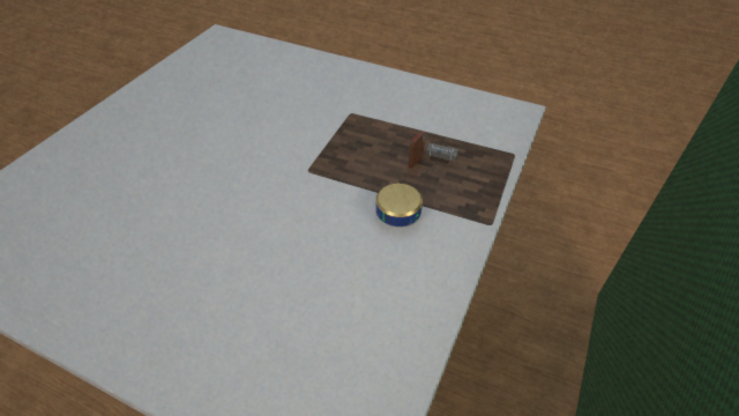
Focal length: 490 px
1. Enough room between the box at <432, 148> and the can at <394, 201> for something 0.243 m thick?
No.
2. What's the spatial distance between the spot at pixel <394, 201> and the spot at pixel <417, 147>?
Approximately 0.149 m.
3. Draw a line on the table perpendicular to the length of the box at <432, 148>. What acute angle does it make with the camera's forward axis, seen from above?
Approximately 19°.
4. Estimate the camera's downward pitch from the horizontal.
Approximately 46°.
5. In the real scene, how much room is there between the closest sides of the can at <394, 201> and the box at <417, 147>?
Approximately 0.079 m.
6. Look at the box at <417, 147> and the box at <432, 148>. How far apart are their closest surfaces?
Approximately 0.009 m.
